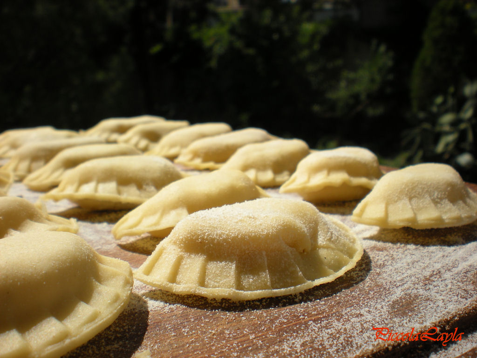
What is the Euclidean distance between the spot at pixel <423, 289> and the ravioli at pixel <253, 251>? 5.4 centimetres
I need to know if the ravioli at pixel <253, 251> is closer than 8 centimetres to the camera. No
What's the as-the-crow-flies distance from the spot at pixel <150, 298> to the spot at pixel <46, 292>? 3.4 centimetres
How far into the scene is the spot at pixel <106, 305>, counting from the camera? 15.7 centimetres
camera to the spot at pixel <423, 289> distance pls 17.4 centimetres
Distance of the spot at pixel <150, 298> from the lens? 17.4 centimetres
